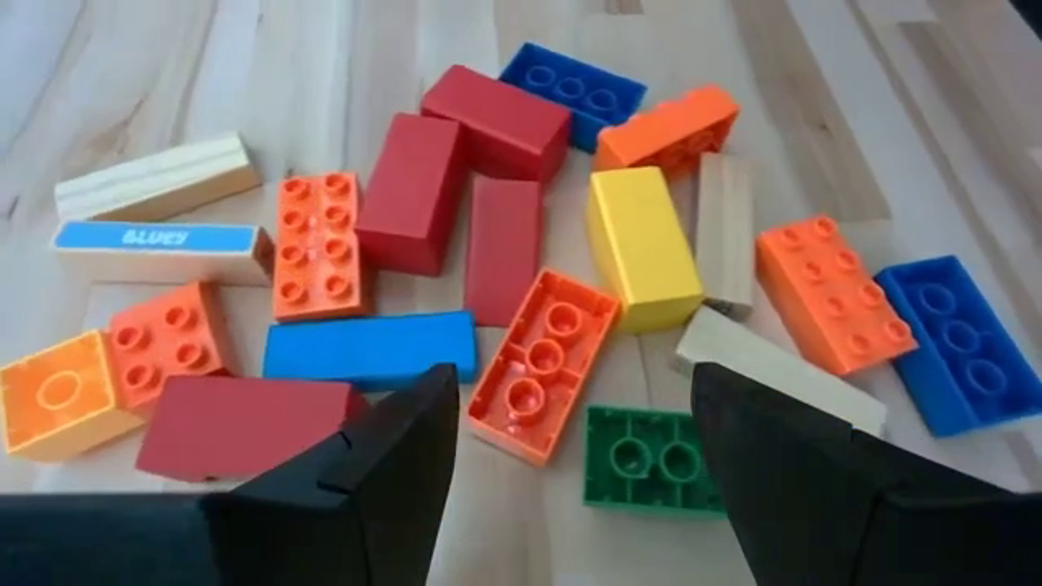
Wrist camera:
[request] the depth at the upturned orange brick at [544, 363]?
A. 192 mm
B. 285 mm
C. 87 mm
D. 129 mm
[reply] A
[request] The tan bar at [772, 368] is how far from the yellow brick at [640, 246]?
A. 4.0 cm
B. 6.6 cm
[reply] B
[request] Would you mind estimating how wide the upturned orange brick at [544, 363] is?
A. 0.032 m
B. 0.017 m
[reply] A
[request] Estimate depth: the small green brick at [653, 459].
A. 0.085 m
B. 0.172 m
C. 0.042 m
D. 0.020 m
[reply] B
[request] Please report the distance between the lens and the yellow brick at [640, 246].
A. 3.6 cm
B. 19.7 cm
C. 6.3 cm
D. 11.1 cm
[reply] B
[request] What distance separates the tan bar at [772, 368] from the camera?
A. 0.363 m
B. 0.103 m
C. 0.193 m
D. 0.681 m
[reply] C
